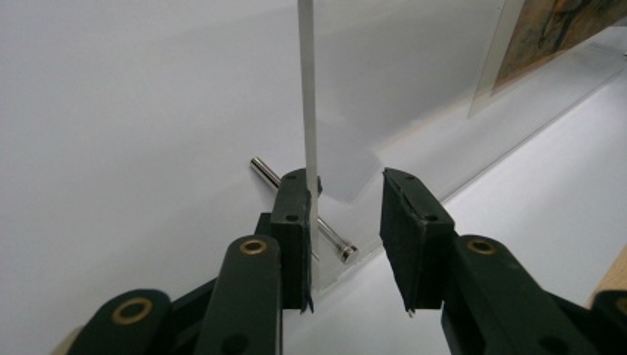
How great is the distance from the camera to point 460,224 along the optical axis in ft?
0.527

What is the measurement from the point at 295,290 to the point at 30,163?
0.138m

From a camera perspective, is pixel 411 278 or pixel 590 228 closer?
pixel 411 278

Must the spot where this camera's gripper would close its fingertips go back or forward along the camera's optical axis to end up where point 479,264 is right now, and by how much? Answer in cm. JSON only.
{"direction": "back", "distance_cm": 4.9}

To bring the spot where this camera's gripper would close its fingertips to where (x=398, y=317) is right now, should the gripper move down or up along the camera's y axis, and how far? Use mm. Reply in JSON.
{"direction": "down", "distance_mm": 49}

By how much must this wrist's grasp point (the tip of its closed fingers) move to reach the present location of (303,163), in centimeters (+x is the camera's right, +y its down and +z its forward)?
(-1.5, -1.5, 5.2)

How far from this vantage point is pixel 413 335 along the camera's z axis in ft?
0.416

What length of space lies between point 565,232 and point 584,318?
0.135 metres

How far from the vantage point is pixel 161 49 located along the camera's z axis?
0.194m

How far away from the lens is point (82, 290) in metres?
0.116

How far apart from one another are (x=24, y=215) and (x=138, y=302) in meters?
0.108

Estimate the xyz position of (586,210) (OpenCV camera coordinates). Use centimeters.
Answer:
(15.5, 1.9, 18.1)

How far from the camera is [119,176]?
0.143 m

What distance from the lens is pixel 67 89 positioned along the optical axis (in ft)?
0.543

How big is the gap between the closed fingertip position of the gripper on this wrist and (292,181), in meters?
0.024

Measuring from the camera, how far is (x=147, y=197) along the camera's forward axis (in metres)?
0.140

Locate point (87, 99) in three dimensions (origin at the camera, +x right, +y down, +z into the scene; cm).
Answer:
(-11.6, -4.0, 16.4)

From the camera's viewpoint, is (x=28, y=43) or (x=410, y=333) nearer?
(x=410, y=333)

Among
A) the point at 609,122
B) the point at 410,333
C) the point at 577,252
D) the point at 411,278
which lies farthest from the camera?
the point at 609,122

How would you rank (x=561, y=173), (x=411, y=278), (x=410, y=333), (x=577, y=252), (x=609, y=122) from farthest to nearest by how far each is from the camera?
(x=609, y=122)
(x=561, y=173)
(x=577, y=252)
(x=410, y=333)
(x=411, y=278)

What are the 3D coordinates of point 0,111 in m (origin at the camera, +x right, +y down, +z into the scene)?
(-0.149, -0.031, 0.152)

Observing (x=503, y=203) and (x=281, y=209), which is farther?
(x=503, y=203)

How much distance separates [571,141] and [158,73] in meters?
0.265

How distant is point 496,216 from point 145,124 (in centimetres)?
18.6

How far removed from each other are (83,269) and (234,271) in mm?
92

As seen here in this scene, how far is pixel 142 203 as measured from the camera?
0.139 meters

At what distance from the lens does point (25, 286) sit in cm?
11.4
